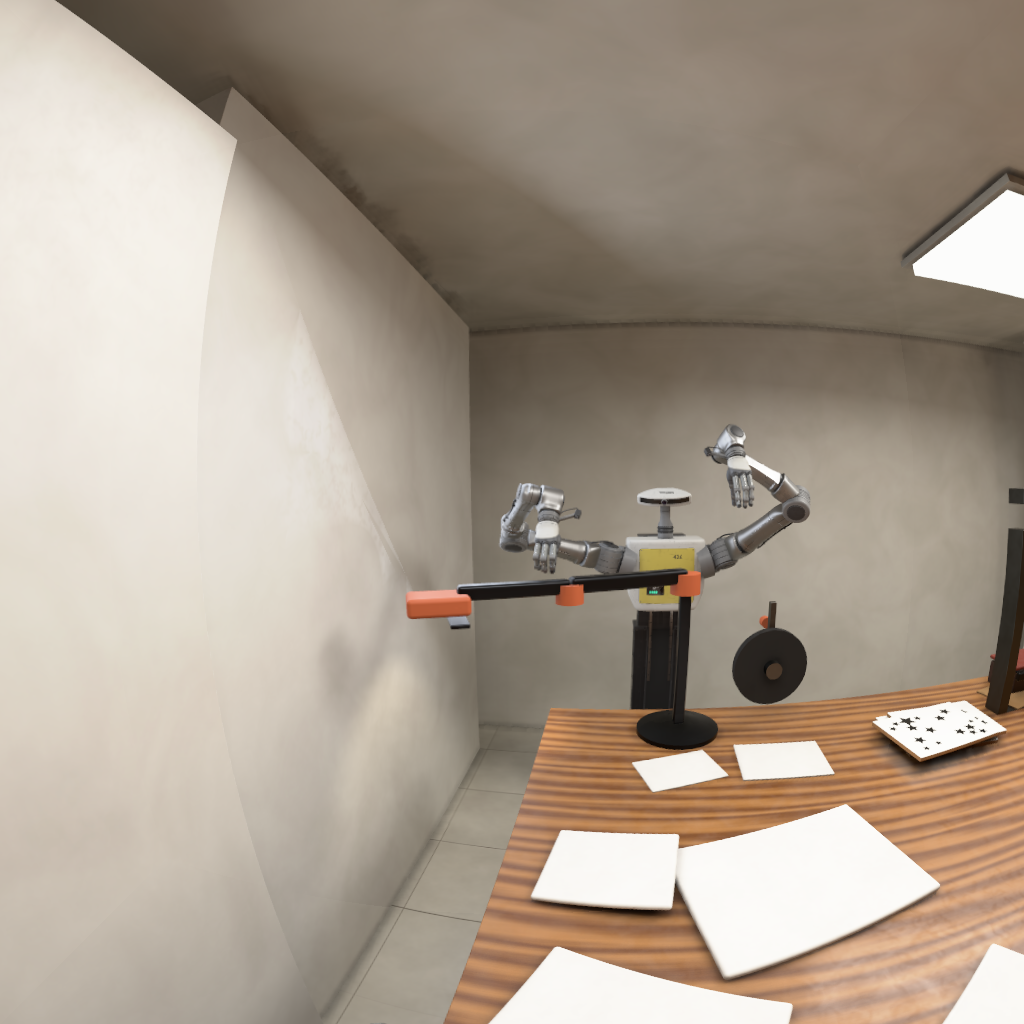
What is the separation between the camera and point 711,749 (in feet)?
4.248

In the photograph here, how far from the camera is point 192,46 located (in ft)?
2.019

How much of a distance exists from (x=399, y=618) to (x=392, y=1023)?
1.375 meters

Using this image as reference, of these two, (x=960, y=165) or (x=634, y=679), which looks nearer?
(x=960, y=165)

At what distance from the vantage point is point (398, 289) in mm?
1728

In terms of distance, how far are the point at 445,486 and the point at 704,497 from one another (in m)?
1.490

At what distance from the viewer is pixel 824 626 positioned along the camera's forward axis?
2.675m

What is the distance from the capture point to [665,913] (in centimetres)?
68.8

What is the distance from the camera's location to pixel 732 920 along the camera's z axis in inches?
24.49

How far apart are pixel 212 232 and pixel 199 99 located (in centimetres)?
56.4

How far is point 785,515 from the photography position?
157.8cm

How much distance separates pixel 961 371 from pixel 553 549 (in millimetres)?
3220

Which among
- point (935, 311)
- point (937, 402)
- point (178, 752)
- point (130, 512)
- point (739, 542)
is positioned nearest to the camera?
point (130, 512)

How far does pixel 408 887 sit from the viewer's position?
1565mm

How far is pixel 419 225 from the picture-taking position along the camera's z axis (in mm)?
1657

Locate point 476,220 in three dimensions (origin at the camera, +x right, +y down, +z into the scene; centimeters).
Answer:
(-12.8, -105.5, 164.5)

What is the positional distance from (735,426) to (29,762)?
1.833 meters

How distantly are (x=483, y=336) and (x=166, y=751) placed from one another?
2810 mm

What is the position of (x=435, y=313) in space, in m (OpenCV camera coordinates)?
(-0.339, -0.880, 2.137)

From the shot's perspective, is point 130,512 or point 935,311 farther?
point 935,311

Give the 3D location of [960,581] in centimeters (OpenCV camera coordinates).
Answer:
(298.0, 46.2, 246.1)

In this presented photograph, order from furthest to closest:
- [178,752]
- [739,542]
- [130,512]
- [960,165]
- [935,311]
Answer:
[935,311] > [739,542] > [960,165] > [178,752] > [130,512]

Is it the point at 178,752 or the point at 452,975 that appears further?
the point at 452,975
